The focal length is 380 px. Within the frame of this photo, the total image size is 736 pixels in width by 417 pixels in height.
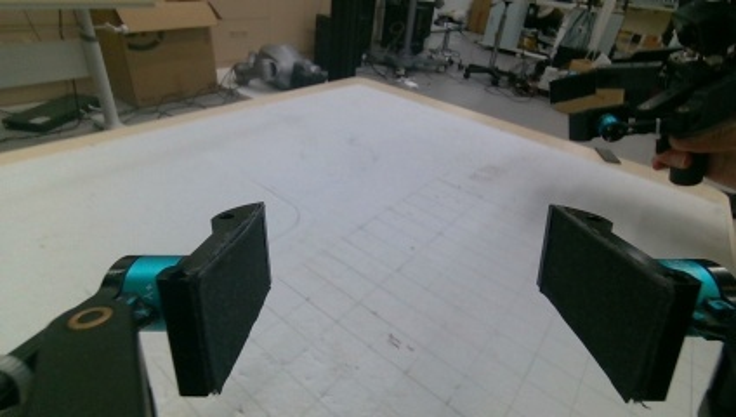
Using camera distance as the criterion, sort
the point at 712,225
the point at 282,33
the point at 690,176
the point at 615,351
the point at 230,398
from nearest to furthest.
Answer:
the point at 615,351
the point at 230,398
the point at 690,176
the point at 712,225
the point at 282,33

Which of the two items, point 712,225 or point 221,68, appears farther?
point 221,68

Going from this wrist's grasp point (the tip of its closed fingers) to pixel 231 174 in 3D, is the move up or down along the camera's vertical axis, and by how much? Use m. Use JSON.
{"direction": "up", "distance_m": 0.038}

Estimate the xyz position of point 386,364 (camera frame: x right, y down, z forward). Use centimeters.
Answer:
(0.9, 8.1, 19.6)

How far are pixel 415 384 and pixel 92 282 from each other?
19.4 cm

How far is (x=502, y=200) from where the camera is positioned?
35.2 centimetres

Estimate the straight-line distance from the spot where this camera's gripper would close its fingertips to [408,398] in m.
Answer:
0.11

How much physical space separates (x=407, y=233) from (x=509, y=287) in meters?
0.08

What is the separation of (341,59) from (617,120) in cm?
144.6

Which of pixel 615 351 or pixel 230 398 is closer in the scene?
pixel 615 351

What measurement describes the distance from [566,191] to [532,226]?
0.09m

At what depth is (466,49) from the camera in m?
3.87

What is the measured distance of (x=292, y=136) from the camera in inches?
16.64

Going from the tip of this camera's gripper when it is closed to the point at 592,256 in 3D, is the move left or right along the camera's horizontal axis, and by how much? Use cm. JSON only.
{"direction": "right", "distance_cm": 4.0}

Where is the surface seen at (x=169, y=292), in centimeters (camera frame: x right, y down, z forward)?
(-3.5, 1.5, 6.6)

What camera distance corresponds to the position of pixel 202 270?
68 millimetres

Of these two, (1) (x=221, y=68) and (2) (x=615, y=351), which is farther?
(1) (x=221, y=68)

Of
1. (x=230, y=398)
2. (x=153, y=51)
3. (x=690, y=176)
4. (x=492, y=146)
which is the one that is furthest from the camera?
(x=153, y=51)

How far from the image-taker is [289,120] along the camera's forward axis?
461 millimetres

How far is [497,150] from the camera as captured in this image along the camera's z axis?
0.45 m

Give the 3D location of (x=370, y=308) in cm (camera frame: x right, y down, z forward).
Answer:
(0.1, 6.0, 22.6)

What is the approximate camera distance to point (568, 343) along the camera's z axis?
219 mm

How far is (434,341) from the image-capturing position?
211mm

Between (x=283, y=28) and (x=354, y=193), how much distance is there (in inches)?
122.96

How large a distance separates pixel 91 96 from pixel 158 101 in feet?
1.08

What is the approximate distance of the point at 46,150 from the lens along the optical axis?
1.165ft

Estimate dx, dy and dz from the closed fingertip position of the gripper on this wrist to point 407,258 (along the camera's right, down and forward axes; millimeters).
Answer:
(18, 27, 155)
